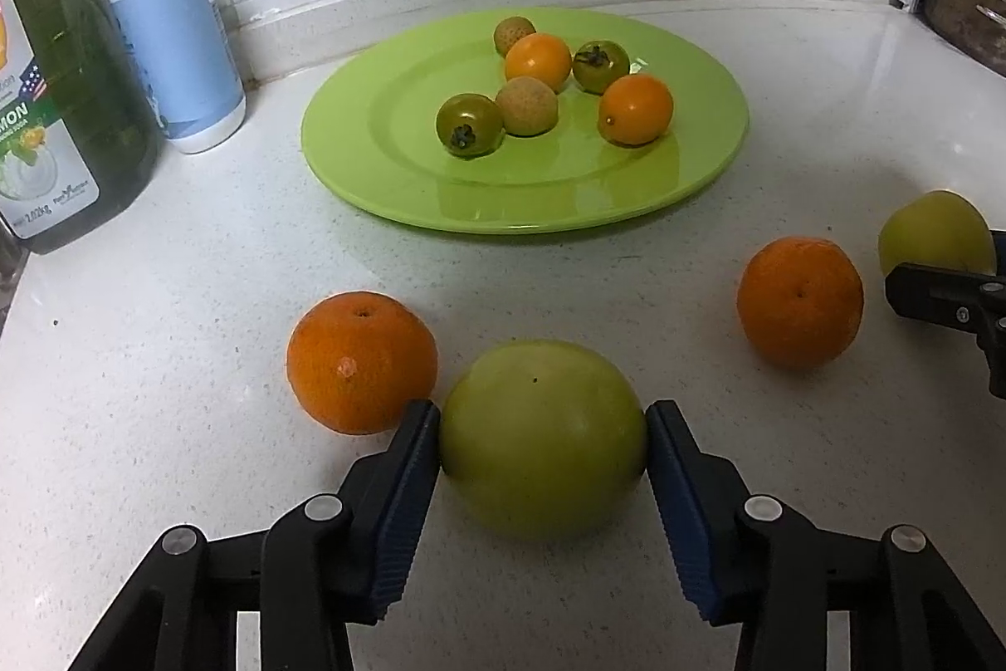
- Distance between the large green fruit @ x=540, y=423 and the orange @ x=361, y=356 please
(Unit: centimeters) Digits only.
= 5.1
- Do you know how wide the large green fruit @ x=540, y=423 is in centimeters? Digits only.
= 4.3
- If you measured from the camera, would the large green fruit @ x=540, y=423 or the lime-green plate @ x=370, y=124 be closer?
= large green fruit
